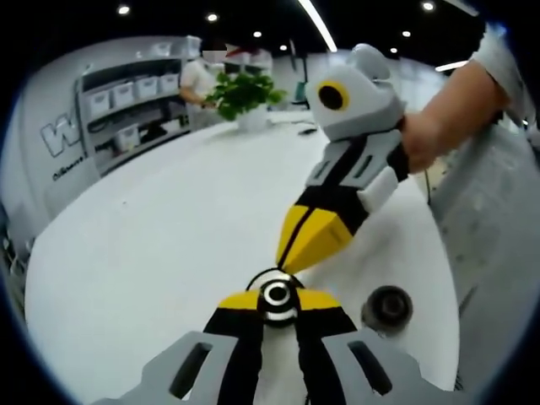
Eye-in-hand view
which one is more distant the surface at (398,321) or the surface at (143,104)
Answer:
The surface at (143,104).
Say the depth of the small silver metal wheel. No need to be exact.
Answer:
That's 12 cm.
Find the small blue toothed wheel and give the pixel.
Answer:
I can't find the small blue toothed wheel in this picture.
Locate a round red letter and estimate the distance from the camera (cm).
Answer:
I'd need a view that shows the round red letter, and this one doesn't.
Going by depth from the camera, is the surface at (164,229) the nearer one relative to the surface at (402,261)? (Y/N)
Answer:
N
